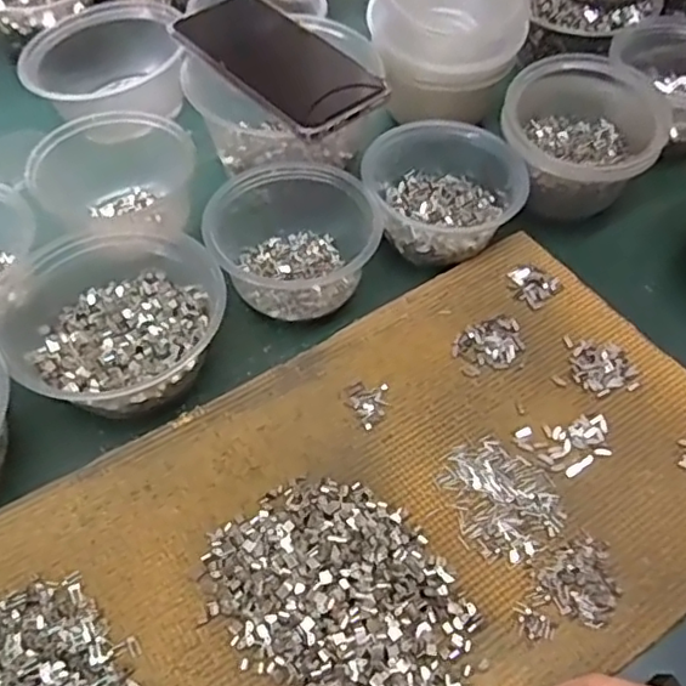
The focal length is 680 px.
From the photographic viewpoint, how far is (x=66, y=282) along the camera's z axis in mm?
480

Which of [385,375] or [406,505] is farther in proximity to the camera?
[385,375]

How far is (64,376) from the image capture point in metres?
0.420

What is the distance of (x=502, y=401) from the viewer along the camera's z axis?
1.422ft

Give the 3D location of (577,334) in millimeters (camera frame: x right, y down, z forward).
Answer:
(158, -4, 463)

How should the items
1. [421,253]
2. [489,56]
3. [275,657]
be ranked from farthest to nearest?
[489,56] → [421,253] → [275,657]

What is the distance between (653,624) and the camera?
0.345 metres

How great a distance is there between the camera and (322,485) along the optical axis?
395 millimetres

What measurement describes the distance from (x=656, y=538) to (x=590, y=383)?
0.353 ft

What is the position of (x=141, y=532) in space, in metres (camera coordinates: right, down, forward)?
(-0.114, 0.108, 0.379)

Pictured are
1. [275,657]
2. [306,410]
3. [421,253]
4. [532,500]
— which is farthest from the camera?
[421,253]

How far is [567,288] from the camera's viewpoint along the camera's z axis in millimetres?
491

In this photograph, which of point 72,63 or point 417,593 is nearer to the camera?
point 417,593

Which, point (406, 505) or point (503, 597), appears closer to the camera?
point (503, 597)

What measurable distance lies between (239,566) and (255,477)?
0.061m

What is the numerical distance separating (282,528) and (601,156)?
0.359 meters

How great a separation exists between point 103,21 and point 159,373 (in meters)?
0.346

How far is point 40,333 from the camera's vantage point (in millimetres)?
444

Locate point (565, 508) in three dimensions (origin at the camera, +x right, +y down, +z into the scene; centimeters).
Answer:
(12.9, 9.6, 38.6)

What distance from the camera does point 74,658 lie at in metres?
0.326

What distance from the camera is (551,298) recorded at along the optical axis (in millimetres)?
485

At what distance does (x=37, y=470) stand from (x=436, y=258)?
0.301 metres

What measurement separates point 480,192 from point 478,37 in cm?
12.7
